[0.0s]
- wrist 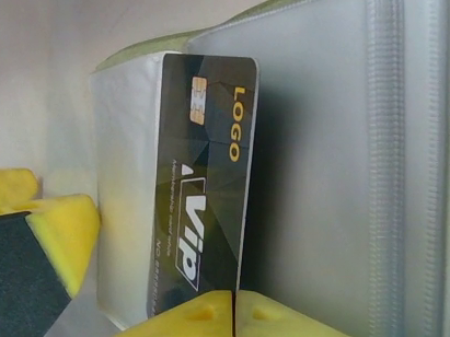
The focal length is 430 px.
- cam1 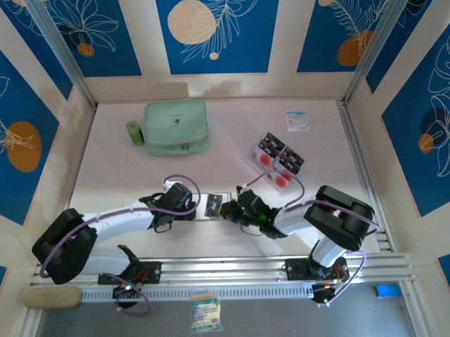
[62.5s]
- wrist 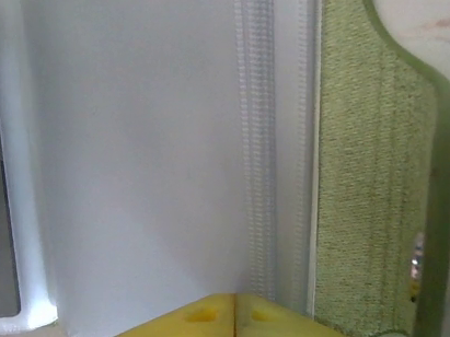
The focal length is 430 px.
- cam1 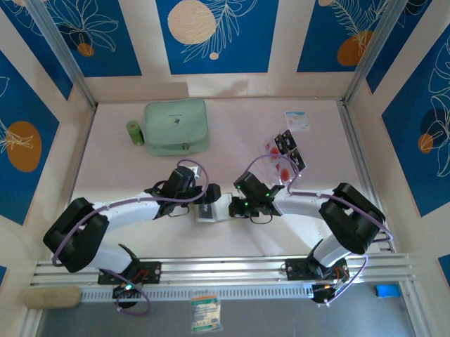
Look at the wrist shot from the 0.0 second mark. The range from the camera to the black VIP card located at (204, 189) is 10.9 cm.
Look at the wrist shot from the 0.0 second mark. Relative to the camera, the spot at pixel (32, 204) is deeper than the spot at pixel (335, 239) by 7.0 cm.
